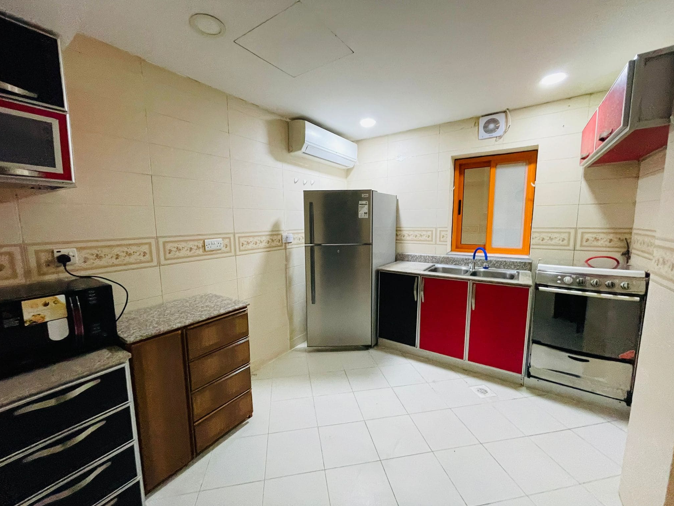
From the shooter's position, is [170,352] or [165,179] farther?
[165,179]

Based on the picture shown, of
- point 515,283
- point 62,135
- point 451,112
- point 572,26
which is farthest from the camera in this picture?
point 451,112

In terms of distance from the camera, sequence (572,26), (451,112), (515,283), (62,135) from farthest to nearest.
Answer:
1. (451,112)
2. (515,283)
3. (572,26)
4. (62,135)

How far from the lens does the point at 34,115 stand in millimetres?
1050

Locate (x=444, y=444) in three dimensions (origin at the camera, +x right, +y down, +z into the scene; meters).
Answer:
(0.66, 1.18, 1.60)

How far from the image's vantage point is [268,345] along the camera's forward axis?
2.58 meters

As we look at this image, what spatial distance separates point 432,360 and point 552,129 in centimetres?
241

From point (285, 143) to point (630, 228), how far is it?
3.09 metres

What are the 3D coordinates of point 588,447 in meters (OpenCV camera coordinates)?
(1.51, 1.17, 1.57)

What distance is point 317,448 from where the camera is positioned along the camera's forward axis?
5.17ft

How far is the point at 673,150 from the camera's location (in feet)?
3.29

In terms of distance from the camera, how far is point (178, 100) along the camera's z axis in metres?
1.80

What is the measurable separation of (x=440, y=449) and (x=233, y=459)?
1.23 m

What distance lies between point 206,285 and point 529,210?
3102mm

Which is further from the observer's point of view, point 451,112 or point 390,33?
point 451,112

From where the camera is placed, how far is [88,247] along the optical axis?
57.0 inches

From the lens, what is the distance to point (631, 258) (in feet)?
6.88

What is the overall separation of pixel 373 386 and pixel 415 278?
1060mm

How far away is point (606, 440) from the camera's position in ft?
5.31

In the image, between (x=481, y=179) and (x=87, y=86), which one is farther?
(x=481, y=179)

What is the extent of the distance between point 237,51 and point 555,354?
120 inches

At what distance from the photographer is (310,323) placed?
2.74 m

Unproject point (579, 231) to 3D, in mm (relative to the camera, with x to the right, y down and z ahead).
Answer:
(2130, -184, 2289)
